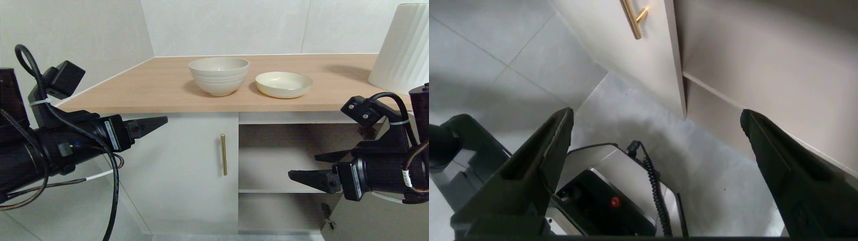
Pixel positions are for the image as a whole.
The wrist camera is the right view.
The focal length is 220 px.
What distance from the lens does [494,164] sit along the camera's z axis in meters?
0.436

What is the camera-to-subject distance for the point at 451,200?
42.6 centimetres

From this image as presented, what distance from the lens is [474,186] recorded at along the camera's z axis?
42.1 cm

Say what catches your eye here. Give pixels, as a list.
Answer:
- vertical brass handle (632, 22)

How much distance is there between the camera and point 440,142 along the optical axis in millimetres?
435
